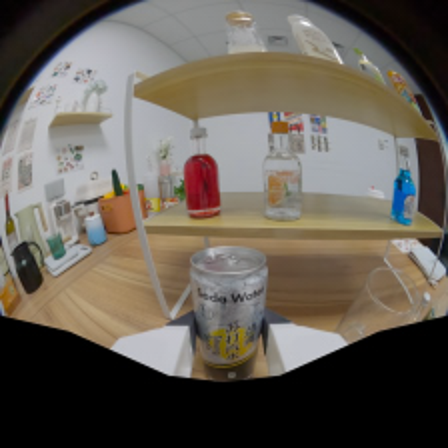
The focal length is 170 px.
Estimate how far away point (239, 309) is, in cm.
8.9
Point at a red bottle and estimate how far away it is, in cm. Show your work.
Pixel: (203, 177)
Endpoints: (185, 169), (217, 169)
Size in pixels = 217 - 185 = 32 px
Physical size ~ 3.4 cm
Distance from the camera = focal length * physical size / size in pixels = 170 * 3.4 / 32 = 18.1 cm
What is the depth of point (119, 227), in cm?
59.3
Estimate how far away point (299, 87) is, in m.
0.144
